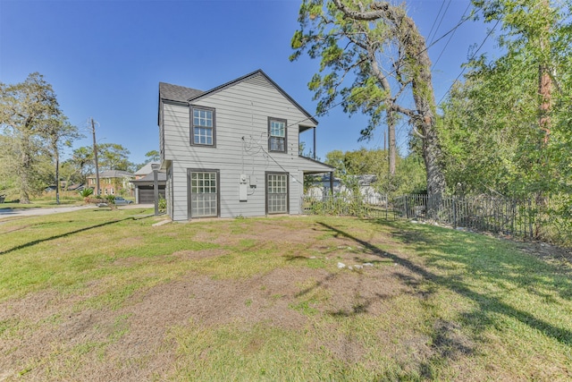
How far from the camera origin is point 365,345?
2027mm

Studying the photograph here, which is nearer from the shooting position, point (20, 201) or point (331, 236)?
point (331, 236)

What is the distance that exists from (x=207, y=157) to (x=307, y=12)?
8.57 meters

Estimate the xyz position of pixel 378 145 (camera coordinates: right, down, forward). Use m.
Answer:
(6.90, -3.40, 17.08)

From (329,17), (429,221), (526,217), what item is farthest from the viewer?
(329,17)

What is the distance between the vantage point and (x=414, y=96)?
397 inches

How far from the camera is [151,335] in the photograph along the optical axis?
2209 mm

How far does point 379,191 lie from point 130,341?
54.3 ft

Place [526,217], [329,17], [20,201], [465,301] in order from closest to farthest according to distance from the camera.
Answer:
[465,301] → [526,217] → [329,17] → [20,201]

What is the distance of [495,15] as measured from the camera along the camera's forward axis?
6.13 meters

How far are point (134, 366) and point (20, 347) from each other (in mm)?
1186

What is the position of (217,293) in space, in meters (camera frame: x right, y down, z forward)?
(-0.92, 1.38, 3.07)

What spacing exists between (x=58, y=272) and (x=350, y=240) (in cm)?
600

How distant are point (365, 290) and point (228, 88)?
32.3 ft

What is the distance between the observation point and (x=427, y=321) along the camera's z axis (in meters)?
2.37

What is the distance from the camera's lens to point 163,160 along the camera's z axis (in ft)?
32.6

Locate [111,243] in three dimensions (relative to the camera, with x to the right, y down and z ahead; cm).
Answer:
(-441, 133, 578)

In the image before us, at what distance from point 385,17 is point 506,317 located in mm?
11043

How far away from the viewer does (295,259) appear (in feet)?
14.6

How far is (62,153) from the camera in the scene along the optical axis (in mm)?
26266

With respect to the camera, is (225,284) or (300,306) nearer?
(300,306)

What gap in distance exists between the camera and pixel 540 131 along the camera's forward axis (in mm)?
4766

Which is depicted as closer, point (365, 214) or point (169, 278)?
point (169, 278)
